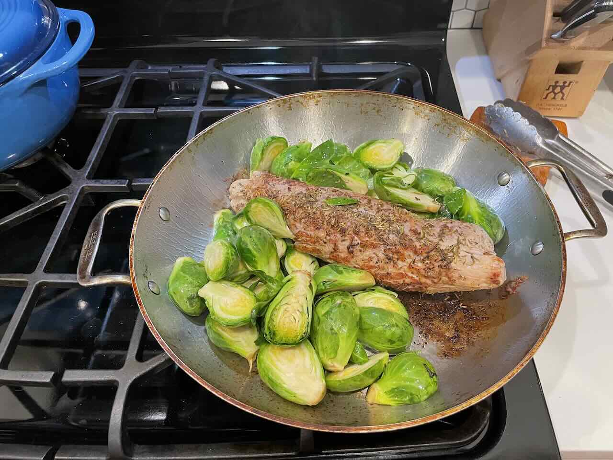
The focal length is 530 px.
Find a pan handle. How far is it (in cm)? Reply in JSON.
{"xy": [94, 249], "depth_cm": 41.2}
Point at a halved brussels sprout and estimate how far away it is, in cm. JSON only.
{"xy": [335, 329], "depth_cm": 39.2}
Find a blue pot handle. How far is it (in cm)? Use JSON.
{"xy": [69, 56], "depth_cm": 46.7}
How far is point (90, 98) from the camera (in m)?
0.612
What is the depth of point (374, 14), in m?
0.639
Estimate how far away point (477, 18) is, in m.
0.692
